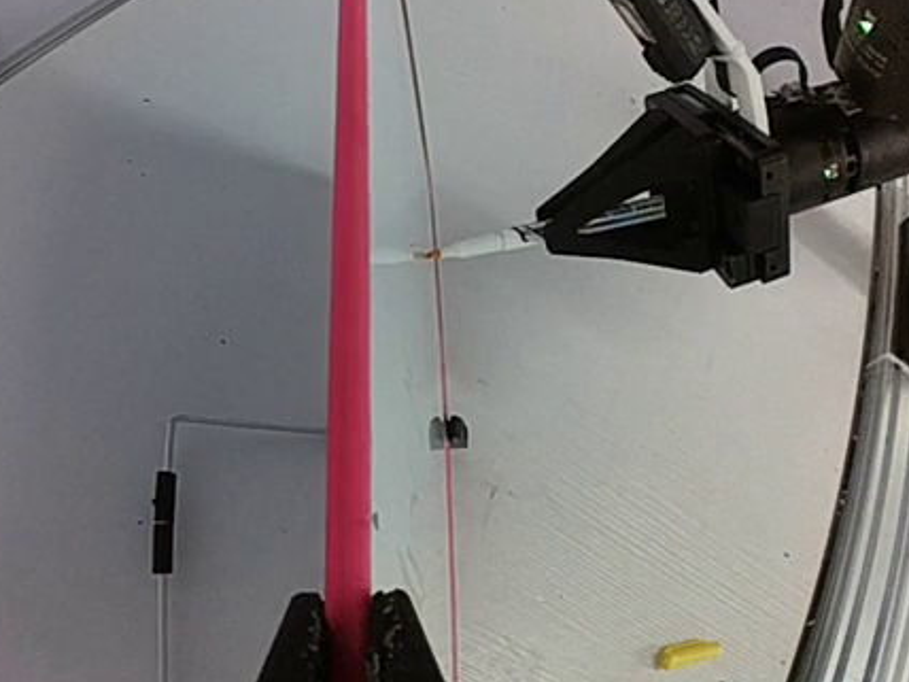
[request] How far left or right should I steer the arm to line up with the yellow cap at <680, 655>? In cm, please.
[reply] right 19.1 cm
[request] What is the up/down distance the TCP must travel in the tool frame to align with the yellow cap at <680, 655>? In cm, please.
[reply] down 28.4 cm
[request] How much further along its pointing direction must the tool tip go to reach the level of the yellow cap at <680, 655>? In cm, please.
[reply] around 15.5 cm
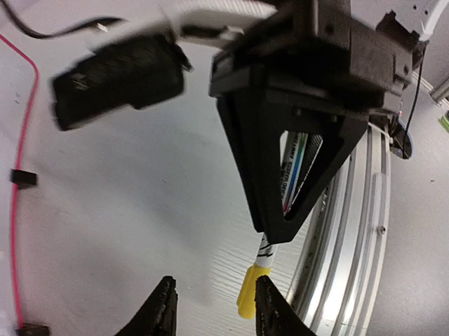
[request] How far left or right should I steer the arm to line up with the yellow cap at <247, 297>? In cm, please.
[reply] right 1.8 cm
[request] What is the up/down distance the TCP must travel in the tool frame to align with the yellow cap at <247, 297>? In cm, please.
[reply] down 4.6 cm
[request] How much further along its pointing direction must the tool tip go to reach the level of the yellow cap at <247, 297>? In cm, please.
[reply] around 2.2 cm
